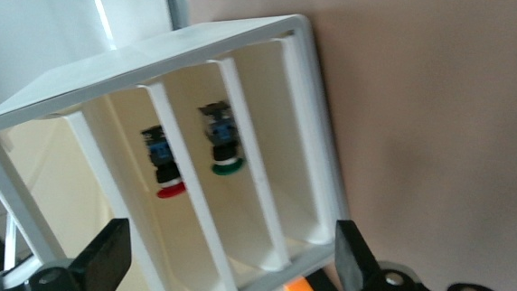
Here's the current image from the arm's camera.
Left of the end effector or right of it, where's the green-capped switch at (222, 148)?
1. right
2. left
2.
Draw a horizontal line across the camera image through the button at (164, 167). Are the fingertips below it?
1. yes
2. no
1.
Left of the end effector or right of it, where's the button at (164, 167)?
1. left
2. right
1.
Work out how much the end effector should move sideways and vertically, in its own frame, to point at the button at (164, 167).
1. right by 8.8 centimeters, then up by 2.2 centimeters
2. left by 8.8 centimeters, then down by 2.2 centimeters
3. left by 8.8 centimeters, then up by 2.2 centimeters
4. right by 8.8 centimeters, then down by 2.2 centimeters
2.
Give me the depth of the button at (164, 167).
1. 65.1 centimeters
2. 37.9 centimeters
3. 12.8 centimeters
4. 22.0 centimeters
2.
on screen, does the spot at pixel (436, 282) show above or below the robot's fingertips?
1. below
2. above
1.
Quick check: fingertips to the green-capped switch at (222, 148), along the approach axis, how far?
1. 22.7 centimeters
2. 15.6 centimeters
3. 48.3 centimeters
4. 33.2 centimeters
1.
